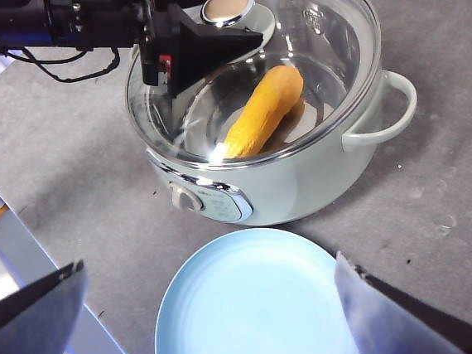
the lid distance (gripper tips)	357 mm
the corn distance (gripper tips)	275 mm
